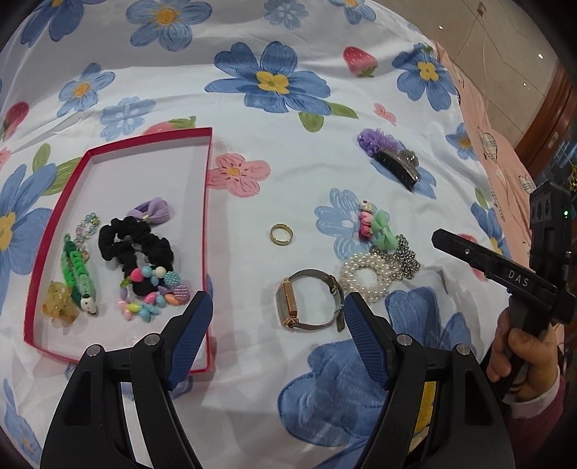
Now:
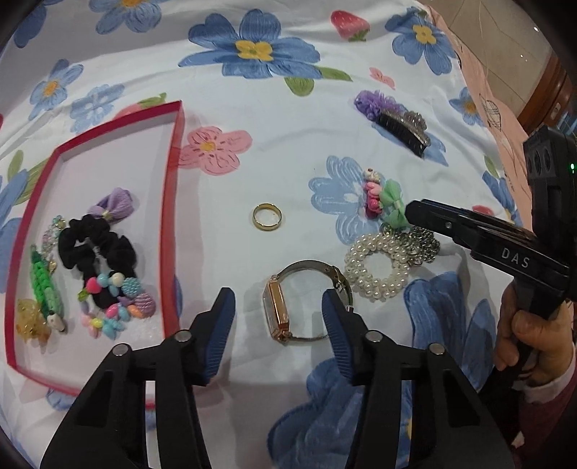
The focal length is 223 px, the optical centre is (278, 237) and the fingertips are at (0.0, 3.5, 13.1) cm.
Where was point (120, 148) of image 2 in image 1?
[153, 161]
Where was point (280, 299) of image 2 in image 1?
[291, 295]
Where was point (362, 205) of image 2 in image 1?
[356, 230]
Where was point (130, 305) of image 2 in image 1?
[168, 294]
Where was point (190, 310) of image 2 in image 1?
[218, 301]
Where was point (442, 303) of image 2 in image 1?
[416, 309]
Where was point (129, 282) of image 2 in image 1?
[171, 274]
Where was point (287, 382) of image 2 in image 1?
[294, 359]
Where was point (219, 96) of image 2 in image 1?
[242, 126]
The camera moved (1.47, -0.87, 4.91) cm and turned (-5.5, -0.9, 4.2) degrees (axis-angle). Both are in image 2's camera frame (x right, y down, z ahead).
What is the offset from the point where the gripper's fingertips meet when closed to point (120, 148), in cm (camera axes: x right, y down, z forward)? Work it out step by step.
Same point in image 1: (153, 161)
Lens distortion: too large to triangulate
Depth by eye: about 20.3 cm
Right of the camera: about -19.1 cm
Down from the camera: about -10.8 cm
Offset = (right, down, depth) - fingertips = (-19.1, -10.8, 20.3) - (0.0, 3.5, 13.1) = (-19.1, -14.3, 7.2) cm
Between the fingers? no
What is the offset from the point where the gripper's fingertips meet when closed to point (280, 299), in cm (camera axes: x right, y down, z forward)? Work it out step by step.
Same point in image 1: (291, 295)
Lens distortion: small
With the camera's turn undone = (291, 295) rotated by (5.5, 0.9, -4.2) degrees = (298, 272)
Parallax in y = 272 - 299 = -27 px
Pixels from centre = 272 - 237 = 35 px
Depth = (focal length * move down - pixels from centre * move ahead) / parallax = (223 * (-0.87) - 35 * 4.91) / (-27) = (-194.01 - 171.85) / (-27) = -365.86 / (-27) = 13.6 cm
Right of the camera = (x - centre x) * depth / focal length = (280 - 278) * 13.6 / 223 = 0.1 cm
Down from the camera = (y - centre y) * depth / focal length = (299 - 237) * 13.6 / 223 = 3.8 cm
Offset = (right, down, depth) - fingertips = (0.1, 3.8, 13.6) - (0.0, 3.5, 13.1) = (0.1, 0.3, 0.5) cm
Between the fingers? yes
